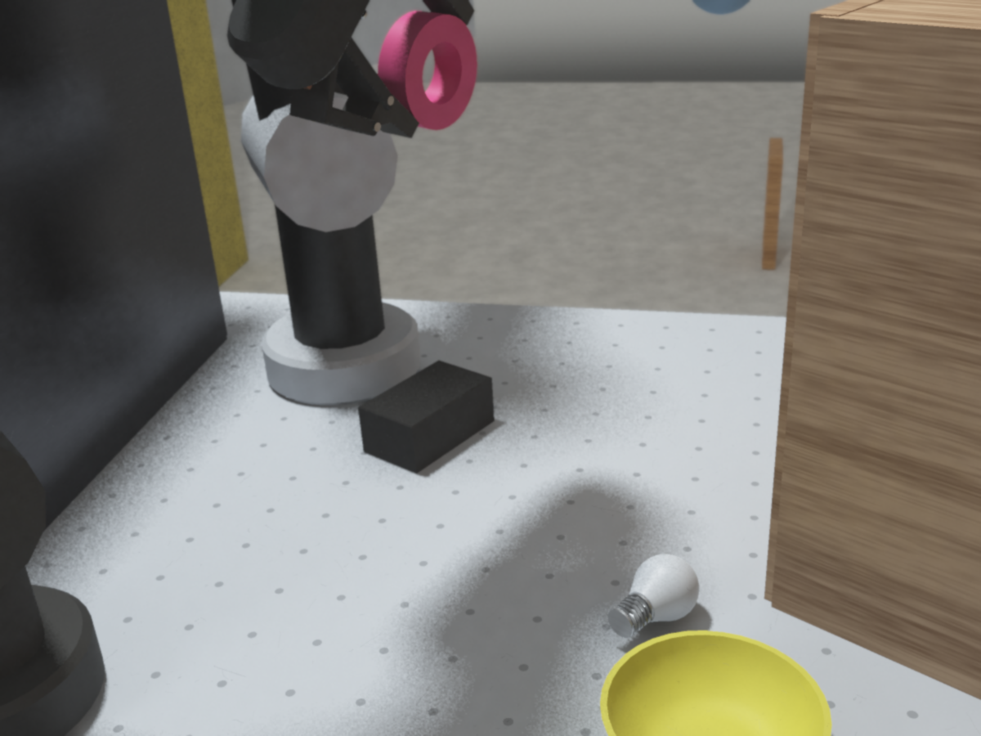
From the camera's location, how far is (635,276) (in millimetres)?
2892

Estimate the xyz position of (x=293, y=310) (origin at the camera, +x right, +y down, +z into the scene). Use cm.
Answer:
(-14.3, -4.2, 79.1)

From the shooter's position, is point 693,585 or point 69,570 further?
point 69,570

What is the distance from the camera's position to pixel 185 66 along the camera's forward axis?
8.956 ft

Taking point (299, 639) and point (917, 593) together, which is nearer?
point (917, 593)

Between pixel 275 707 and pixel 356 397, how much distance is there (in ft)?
0.970

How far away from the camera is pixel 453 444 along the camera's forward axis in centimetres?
72.0

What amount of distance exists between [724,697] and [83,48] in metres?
0.534

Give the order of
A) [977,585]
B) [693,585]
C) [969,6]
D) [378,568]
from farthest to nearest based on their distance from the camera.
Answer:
[378,568] > [693,585] > [977,585] > [969,6]

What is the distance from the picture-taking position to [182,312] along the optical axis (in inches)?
32.26

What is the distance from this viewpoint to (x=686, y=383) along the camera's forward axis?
0.786 m

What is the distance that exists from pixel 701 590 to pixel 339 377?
0.311m

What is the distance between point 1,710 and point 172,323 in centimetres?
37.3

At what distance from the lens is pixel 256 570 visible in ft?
2.025

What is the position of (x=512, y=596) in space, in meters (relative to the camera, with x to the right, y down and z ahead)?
(0.012, 0.123, 0.585)

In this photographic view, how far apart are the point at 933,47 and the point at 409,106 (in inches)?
10.04

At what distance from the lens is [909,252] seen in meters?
0.443

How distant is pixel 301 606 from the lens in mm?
587

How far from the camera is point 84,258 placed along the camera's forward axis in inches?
27.19

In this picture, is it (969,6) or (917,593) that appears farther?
(917,593)

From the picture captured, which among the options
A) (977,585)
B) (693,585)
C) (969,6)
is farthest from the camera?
(693,585)

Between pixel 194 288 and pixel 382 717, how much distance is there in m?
0.433

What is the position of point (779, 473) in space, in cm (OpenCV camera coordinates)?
(14.2, 5.2, 53.4)
